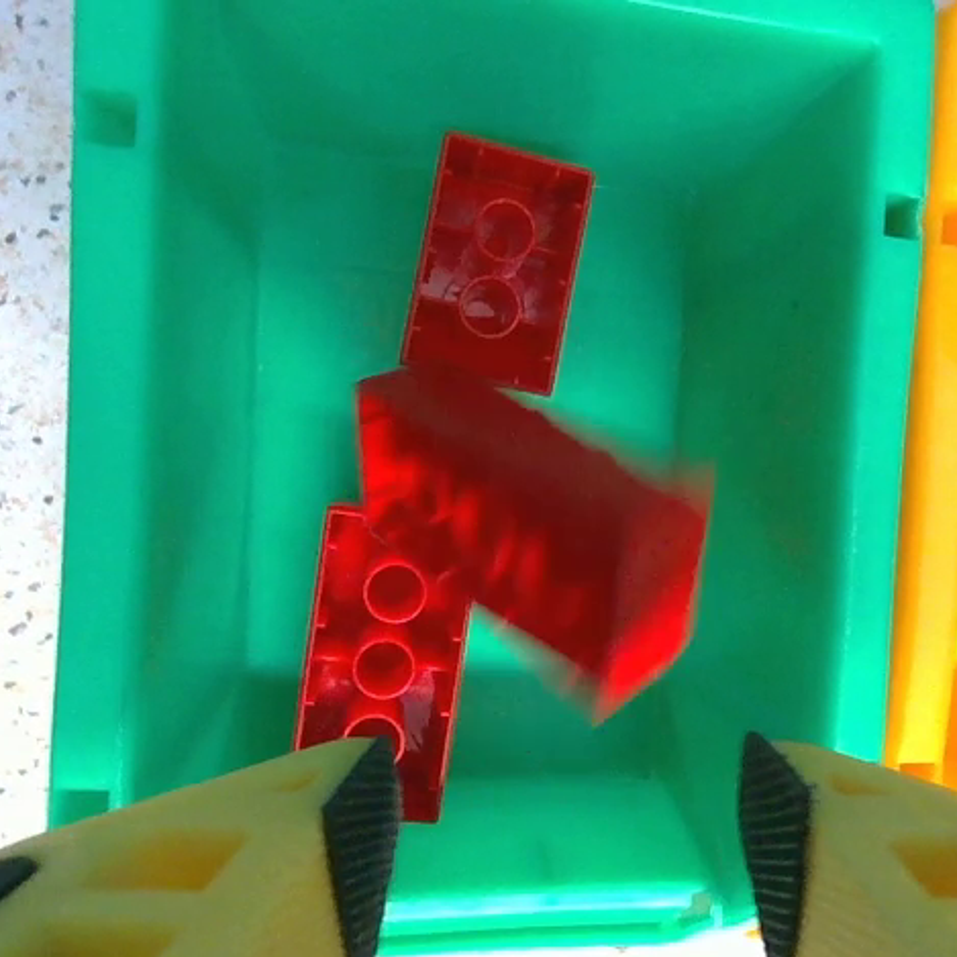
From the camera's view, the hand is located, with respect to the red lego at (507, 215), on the right.
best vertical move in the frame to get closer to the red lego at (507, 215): up
